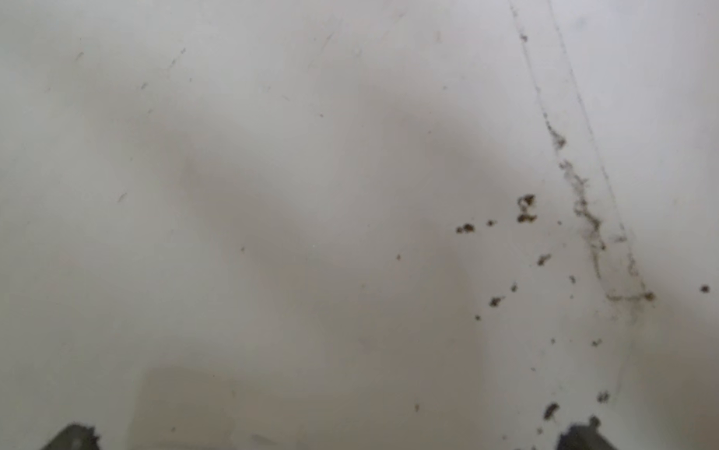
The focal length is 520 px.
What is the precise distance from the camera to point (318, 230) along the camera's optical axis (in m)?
0.125

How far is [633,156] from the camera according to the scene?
0.141m

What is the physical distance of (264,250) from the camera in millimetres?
122

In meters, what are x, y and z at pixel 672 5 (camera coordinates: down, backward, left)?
(-0.061, -0.151, -0.091)

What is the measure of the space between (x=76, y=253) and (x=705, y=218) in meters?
0.156

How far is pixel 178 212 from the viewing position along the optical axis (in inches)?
4.72

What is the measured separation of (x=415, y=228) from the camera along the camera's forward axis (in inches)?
5.07

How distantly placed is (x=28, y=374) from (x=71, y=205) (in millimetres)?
34

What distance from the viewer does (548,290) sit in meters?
0.132

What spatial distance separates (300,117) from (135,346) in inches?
2.44

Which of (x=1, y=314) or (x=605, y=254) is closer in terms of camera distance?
(x=1, y=314)

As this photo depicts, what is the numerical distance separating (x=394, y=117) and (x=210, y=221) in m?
0.051

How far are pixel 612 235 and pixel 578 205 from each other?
11mm

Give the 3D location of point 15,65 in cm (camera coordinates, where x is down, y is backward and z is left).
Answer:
(-3.6, -11.8, 8.3)

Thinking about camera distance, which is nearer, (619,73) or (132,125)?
(132,125)

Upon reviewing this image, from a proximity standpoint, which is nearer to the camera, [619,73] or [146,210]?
[146,210]

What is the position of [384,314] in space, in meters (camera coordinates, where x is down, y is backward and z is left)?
(0.019, -0.125, -0.006)

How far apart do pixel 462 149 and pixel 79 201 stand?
0.093 meters

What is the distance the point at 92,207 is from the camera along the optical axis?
0.117 m

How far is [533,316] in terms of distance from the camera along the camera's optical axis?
131mm

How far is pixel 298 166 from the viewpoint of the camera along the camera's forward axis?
0.126 meters
